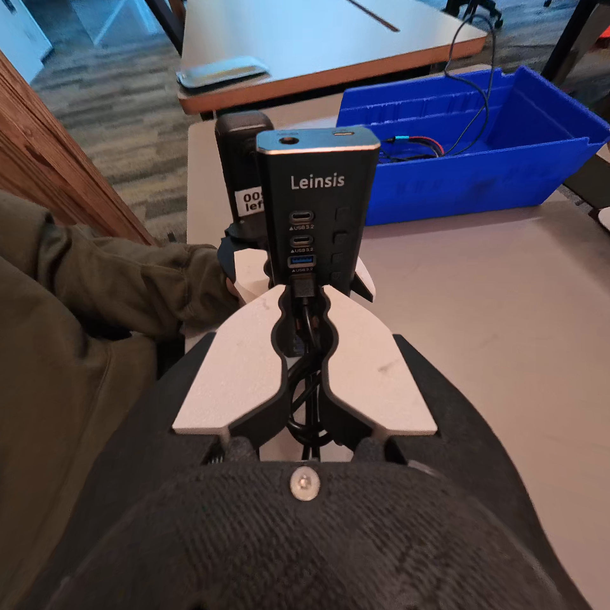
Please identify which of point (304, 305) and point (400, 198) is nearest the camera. Point (304, 305) is nearer the lens.
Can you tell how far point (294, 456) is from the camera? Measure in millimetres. About 244mm from the camera.
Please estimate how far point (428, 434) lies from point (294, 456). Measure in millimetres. Around 217mm, point to point.
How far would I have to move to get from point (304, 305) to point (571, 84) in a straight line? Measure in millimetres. I get 3145mm.
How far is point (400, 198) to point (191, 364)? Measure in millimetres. roughly 350mm
